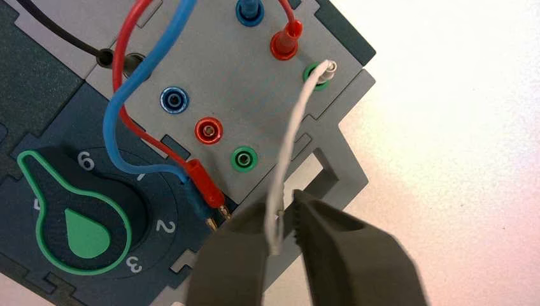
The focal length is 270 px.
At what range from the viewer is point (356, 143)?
239mm

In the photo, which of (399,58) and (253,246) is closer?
(253,246)

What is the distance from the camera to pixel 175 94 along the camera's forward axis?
133 mm

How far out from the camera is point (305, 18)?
134 millimetres

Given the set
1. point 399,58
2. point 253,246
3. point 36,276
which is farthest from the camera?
point 399,58

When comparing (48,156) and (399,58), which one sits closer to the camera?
(48,156)

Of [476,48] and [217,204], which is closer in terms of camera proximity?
[217,204]

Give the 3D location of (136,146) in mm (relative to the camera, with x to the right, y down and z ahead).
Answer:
(-67, -3, 138)

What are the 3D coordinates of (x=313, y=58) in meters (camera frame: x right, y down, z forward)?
(0.023, -0.048, 0.138)

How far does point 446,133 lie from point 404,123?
4.2 centimetres

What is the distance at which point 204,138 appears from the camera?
0.455 ft

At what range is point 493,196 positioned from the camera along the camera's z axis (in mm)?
261

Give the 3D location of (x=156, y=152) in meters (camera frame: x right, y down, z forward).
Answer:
(-0.058, 0.001, 0.139)

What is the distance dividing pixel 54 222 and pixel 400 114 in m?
0.252

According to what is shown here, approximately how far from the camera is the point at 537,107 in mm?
248

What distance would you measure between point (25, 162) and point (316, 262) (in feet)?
0.427

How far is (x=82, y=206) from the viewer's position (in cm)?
12.1

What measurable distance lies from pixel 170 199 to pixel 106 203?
0.101ft

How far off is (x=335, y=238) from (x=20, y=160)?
13.2 cm

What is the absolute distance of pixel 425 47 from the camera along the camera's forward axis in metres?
0.229

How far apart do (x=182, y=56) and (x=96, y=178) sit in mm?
74

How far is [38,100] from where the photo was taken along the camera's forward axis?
5.11 inches

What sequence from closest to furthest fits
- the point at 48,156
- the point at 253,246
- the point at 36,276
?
the point at 253,246 < the point at 48,156 < the point at 36,276
